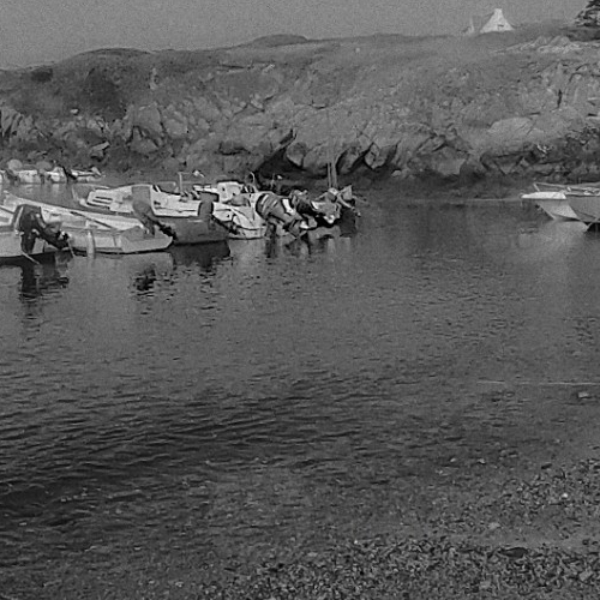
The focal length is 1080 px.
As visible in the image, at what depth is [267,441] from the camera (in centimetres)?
1995

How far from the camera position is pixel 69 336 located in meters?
30.2

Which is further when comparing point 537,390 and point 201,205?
point 201,205

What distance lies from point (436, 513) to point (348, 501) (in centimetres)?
142

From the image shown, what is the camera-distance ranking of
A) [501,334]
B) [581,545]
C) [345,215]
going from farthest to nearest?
[345,215] > [501,334] > [581,545]

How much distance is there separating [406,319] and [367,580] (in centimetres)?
2156

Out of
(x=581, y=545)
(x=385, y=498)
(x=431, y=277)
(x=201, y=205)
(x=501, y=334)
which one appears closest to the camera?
(x=581, y=545)

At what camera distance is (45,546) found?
47.3 feet

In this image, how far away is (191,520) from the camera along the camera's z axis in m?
15.6

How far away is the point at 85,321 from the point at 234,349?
6423 mm

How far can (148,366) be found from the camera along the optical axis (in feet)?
86.3

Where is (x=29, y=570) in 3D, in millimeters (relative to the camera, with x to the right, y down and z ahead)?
(-3497, 3506, 13511)

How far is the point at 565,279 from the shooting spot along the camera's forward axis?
44088mm

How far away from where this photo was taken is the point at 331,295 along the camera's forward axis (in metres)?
39.6

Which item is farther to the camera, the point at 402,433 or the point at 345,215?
the point at 345,215

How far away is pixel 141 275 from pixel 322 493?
93.9ft

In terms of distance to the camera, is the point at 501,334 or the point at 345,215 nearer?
the point at 501,334

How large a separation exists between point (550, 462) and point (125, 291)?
78.7ft

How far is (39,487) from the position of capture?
1687cm

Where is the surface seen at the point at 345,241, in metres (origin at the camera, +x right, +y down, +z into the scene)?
(2.40, -3.16, 60.23)

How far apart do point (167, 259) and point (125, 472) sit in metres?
33.0

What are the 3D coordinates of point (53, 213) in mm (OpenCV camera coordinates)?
(-12278, -4353, 53067)

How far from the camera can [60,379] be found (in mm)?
24711
